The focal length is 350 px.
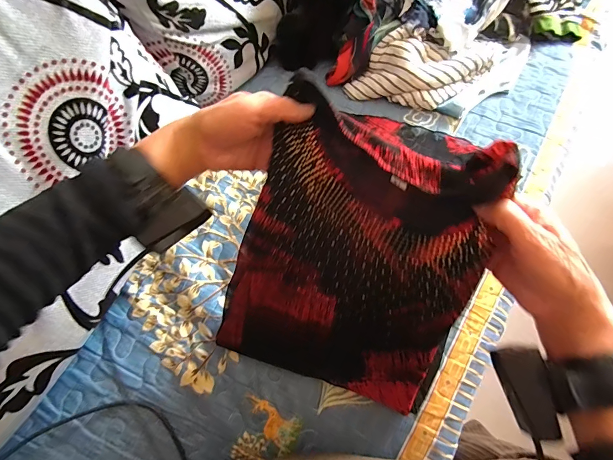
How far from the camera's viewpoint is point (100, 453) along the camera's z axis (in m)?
0.427

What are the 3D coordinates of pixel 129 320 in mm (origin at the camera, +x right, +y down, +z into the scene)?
(-237, 122, 466)

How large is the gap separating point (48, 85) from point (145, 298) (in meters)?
0.270

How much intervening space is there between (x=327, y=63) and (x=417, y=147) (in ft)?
0.712

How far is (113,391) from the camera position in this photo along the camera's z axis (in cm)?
44.1

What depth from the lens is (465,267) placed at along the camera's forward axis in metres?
0.306

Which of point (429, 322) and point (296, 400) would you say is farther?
point (296, 400)

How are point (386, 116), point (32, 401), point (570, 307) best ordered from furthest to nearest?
point (386, 116) → point (32, 401) → point (570, 307)

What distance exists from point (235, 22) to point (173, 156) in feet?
0.987

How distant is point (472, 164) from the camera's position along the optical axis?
283 millimetres

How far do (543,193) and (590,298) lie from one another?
0.295 meters

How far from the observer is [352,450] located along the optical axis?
439 mm

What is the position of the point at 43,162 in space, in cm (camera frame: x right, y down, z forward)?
(-27.7, -7.1, 36.7)

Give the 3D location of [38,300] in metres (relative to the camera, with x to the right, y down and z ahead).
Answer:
(-0.211, 0.055, 0.274)

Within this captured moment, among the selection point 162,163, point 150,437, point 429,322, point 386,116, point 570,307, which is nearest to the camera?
point 570,307

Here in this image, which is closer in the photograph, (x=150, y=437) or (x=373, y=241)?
(x=373, y=241)

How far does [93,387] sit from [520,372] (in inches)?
18.91

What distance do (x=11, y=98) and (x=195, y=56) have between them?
23.3 cm

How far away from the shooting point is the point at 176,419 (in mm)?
446

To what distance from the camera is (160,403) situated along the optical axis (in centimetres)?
44.7

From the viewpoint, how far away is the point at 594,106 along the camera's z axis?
1.070 metres

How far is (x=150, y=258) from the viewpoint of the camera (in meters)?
0.483

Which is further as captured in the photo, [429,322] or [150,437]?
[150,437]
